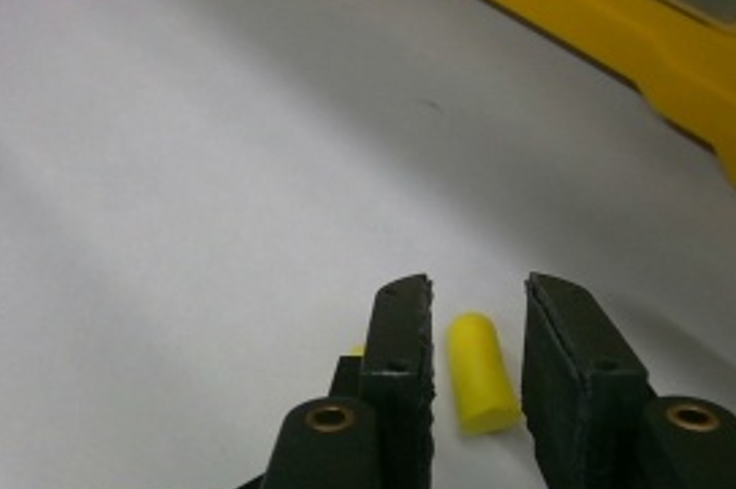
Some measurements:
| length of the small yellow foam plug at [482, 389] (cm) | 2.4 |
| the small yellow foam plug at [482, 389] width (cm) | 1.1 |
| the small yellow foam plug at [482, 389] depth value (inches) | 4.3 |
